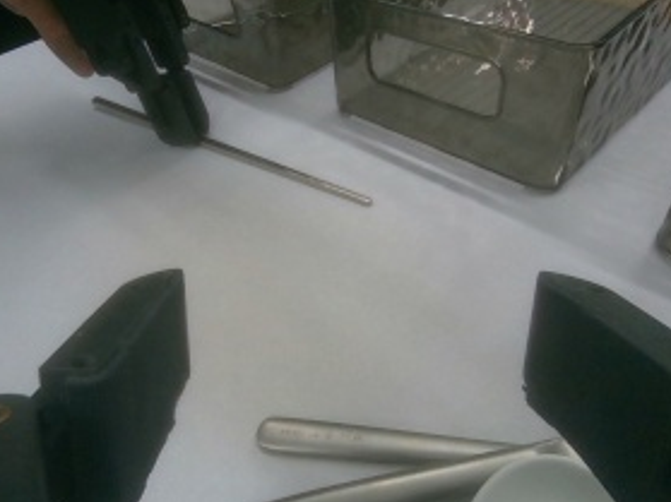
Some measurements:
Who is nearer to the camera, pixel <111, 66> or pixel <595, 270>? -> pixel <595, 270>
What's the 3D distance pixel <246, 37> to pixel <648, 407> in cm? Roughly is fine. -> 35
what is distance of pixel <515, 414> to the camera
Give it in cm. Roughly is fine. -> 19
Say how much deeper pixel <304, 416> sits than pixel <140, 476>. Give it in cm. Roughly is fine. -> 12
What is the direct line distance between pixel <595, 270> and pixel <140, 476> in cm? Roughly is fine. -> 22
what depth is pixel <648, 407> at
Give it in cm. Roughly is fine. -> 7
